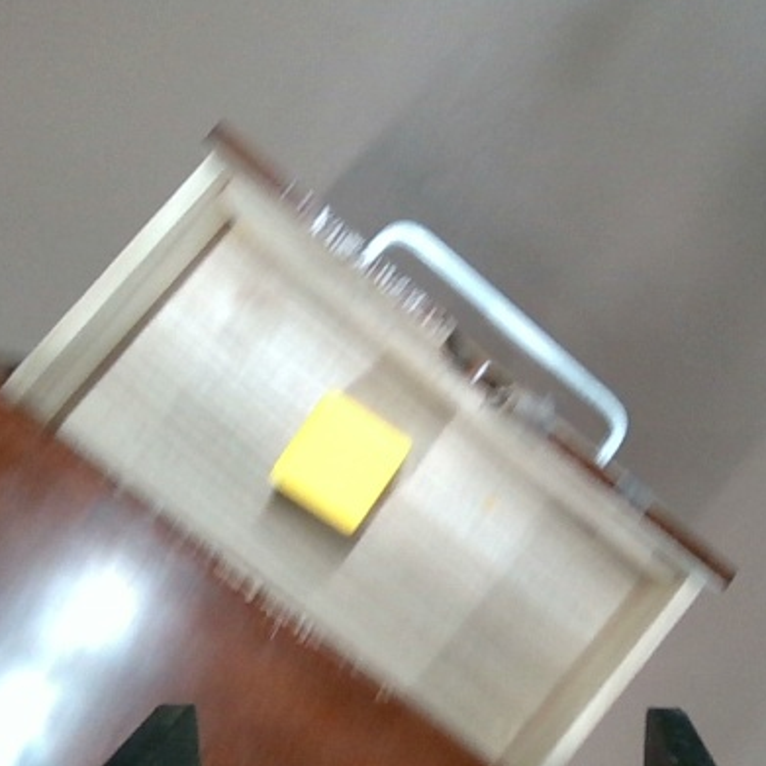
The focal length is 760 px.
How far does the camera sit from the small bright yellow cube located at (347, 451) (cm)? About 38.1 centimetres
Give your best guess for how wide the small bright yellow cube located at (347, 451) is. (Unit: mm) About 52 millimetres
